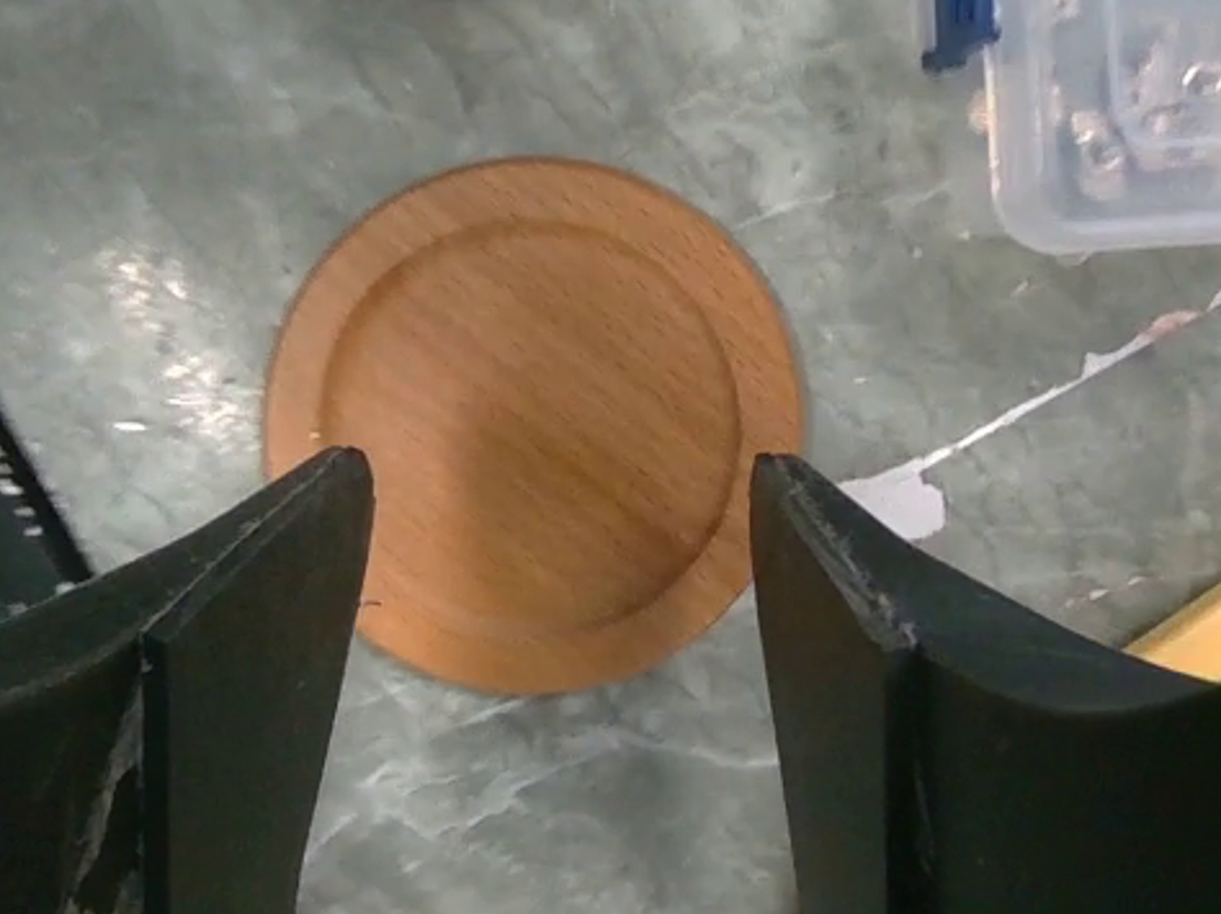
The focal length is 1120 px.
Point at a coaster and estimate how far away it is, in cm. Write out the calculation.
Location: (531, 335)
Edges: (412, 190), (671, 649)
Size in the image = sqrt((671 - 412)^2 + (649 - 190)^2) = 527 px
Real size: about 8.9 cm
Depth = focal length * real size / size in the image = 1120 * 8.9 / 527 = 18.9 cm
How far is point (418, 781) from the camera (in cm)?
19.4
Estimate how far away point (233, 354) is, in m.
0.191
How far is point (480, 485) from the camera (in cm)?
18.7
